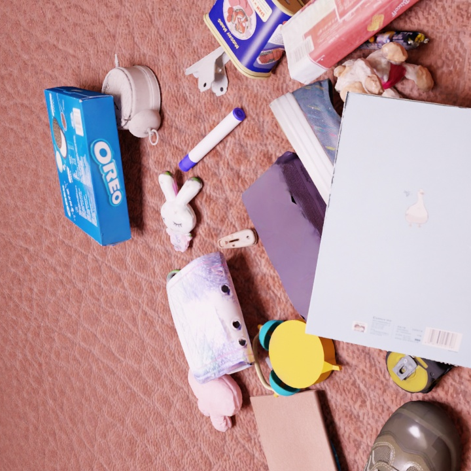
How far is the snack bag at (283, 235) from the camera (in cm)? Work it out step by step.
Edge pixels: (244, 191), (307, 316)
Actual span ~ 16.7 cm
Span in pixels = sqrt((307 - 244)**2 + (316 - 191)**2) = 140 px
Focal length ~ 600 px
Depth = focal length * actual span / span in pixels = 600 * 16.7 / 140 = 71.6 cm
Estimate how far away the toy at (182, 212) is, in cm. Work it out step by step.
Edge pixels: (193, 177), (180, 252)
Actual span ~ 11.5 cm
Span in pixels = sqrt((193 - 180)**2 + (252 - 177)**2) = 76 px
Depth = focal length * actual span / span in pixels = 600 * 11.5 / 76 = 90.8 cm
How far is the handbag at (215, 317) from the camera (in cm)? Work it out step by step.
Edge pixels: (190, 261), (227, 374)
Actual span ~ 16.5 cm
Span in pixels = sqrt((227 - 190)**2 + (374 - 261)**2) = 119 px
Depth = focal length * actual span / span in pixels = 600 * 16.5 / 119 = 83.2 cm
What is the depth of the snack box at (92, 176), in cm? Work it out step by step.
Edge pixels: (77, 87), (103, 245)
Actual span ~ 26.9 cm
Span in pixels = sqrt((103 - 77)**2 + (245 - 87)**2) = 160 px
Depth = focal length * actual span / span in pixels = 600 * 26.9 / 160 = 100.9 cm
